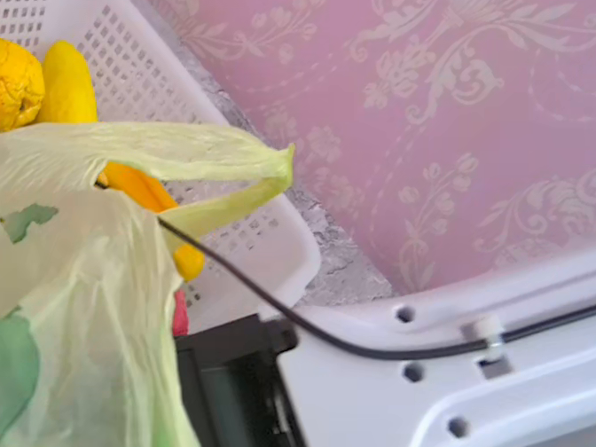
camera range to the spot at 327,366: 7.6in
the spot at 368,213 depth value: 33.7in
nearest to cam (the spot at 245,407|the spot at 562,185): the spot at 245,407
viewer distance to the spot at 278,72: 32.8in
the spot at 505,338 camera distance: 7.8in
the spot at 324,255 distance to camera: 29.0in
